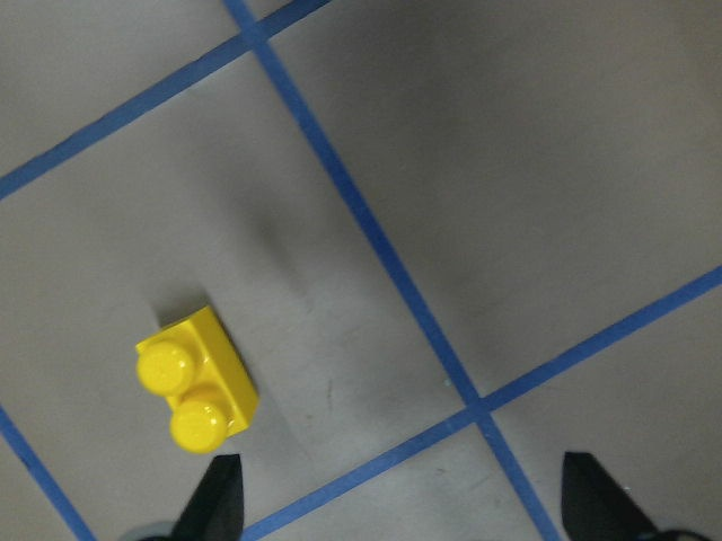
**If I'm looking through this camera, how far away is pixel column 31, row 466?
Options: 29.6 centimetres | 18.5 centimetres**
29.6 centimetres

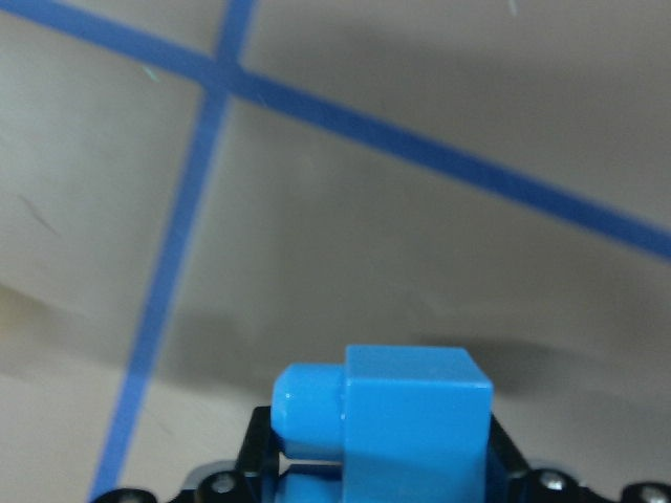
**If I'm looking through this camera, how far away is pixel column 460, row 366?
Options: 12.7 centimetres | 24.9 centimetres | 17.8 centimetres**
12.7 centimetres

